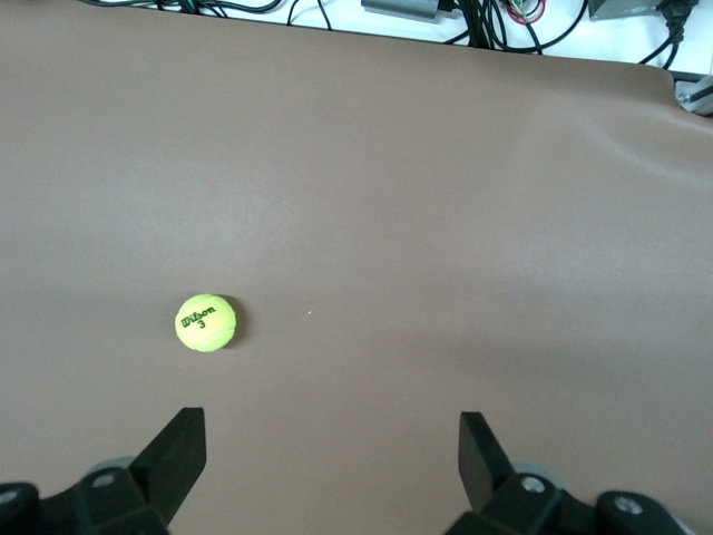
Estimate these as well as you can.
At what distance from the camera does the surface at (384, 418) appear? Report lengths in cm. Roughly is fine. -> 55 cm
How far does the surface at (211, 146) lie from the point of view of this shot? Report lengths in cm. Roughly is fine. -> 55 cm
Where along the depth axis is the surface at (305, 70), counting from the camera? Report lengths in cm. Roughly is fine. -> 54 cm
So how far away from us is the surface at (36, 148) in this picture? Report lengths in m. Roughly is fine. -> 0.55 m
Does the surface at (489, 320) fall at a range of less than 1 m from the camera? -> yes
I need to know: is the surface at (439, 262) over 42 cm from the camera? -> yes
